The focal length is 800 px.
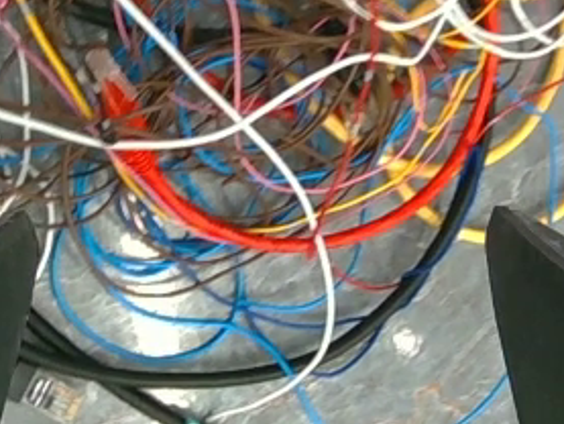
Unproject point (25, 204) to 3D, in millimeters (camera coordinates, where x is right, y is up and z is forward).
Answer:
(-86, 3, 267)

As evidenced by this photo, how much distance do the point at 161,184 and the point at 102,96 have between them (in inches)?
1.38

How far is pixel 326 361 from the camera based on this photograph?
326 millimetres

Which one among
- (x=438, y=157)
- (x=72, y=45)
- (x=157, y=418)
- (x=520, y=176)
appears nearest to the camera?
(x=72, y=45)

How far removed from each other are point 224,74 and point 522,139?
156mm

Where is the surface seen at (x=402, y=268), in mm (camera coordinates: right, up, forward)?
(51, -23, 348)

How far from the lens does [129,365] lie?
0.987ft

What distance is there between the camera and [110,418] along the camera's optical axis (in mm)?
301

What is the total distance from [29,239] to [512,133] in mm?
273

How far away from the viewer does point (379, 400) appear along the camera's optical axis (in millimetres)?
354

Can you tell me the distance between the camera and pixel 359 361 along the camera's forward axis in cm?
34.7

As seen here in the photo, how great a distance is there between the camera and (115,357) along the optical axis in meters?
0.298

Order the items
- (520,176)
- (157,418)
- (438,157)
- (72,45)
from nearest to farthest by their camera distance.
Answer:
1. (72,45)
2. (157,418)
3. (438,157)
4. (520,176)

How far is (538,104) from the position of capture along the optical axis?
0.371 meters

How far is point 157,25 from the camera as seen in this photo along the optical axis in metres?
0.273

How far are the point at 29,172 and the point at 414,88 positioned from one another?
15.1 cm

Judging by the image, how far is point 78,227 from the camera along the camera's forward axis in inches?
11.10

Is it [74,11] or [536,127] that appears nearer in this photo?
[74,11]

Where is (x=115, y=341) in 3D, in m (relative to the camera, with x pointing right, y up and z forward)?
(-0.061, -0.047, 0.296)

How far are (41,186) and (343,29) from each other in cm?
12.3

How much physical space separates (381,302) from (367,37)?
11.5 centimetres

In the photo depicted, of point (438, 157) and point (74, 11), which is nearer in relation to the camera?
point (74, 11)

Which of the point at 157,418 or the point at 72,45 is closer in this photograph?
the point at 72,45
